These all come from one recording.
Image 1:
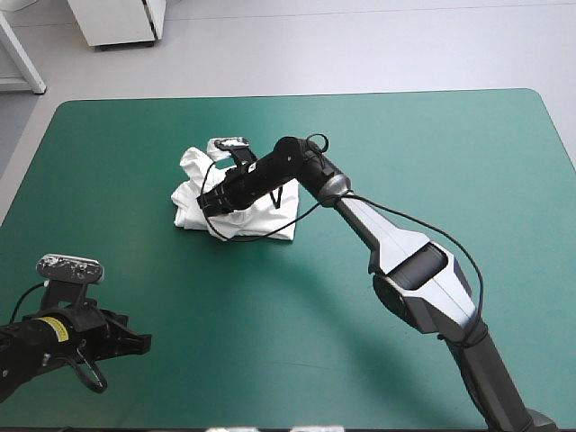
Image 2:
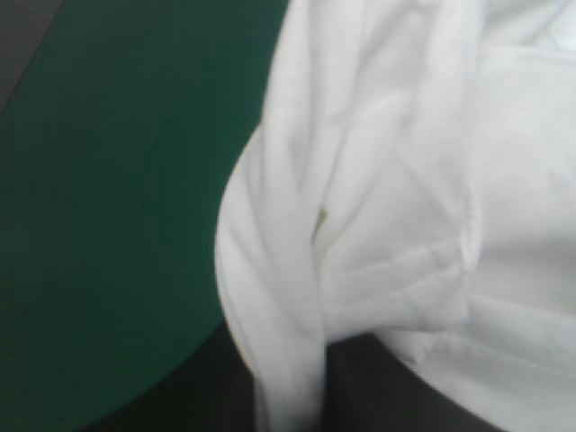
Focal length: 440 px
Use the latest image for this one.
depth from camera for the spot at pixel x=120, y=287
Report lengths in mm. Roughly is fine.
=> 307 millimeters
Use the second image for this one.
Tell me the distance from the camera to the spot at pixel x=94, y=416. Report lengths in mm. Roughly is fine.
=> 294 millimeters
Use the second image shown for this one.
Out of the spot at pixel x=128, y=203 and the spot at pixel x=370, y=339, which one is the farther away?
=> the spot at pixel x=128, y=203
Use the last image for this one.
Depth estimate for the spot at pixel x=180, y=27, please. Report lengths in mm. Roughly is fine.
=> 334 millimeters
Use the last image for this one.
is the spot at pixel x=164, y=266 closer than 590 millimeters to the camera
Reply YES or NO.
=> YES
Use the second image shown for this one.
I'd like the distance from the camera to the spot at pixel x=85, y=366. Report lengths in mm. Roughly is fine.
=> 310 millimeters
